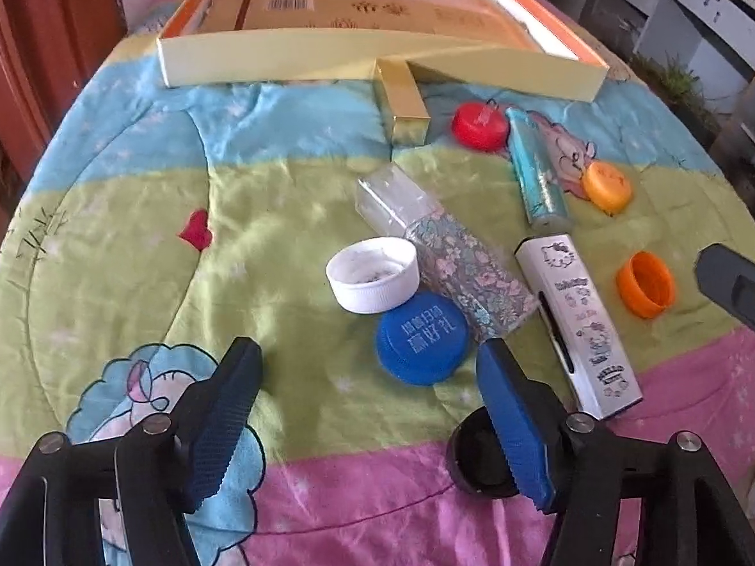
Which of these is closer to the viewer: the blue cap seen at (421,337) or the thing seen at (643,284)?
The blue cap.
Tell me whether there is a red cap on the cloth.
Yes, there is a red cap on the cloth.
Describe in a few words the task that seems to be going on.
Picking up small objects from a cloth-covered surface.
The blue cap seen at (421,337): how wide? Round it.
0.03m.
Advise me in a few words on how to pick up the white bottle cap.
Grip its ridged sides gently.
